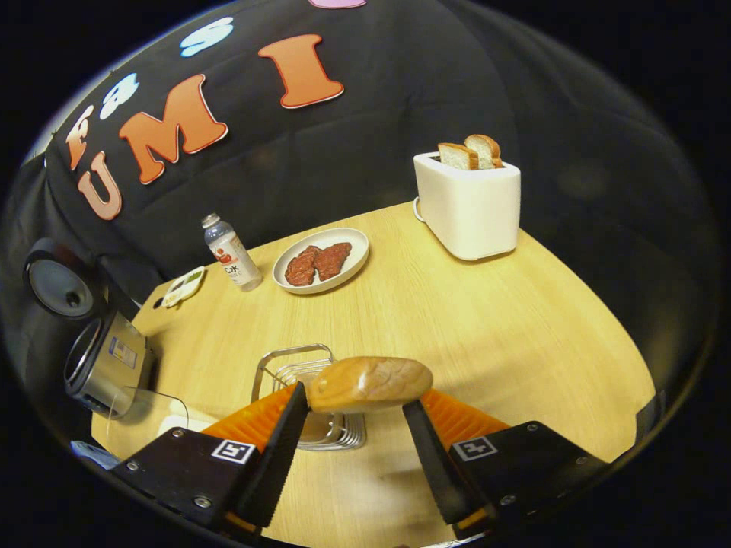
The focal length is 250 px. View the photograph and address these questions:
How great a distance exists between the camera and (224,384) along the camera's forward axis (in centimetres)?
29.4

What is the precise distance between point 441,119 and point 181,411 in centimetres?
94.7

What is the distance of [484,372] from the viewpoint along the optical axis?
0.226 m

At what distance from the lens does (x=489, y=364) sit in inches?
9.10

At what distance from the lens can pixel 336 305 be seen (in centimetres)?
38.8

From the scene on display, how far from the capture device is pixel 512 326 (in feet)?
0.857

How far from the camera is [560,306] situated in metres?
0.254

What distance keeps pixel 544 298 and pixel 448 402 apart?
26.7 centimetres

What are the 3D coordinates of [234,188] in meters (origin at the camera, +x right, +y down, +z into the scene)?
(-0.378, -0.287, 0.601)

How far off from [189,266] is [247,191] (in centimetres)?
41.0

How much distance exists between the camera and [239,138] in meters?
0.504

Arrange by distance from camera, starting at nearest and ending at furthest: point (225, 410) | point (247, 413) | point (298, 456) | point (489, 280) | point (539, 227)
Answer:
point (247, 413) → point (298, 456) → point (225, 410) → point (489, 280) → point (539, 227)

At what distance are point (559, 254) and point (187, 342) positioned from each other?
107.3 centimetres

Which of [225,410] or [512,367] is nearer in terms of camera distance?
[512,367]

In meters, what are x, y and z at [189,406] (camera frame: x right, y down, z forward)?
(-0.279, 0.241, 0.261)

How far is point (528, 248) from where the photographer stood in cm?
36.7

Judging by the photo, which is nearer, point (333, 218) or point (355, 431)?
point (355, 431)
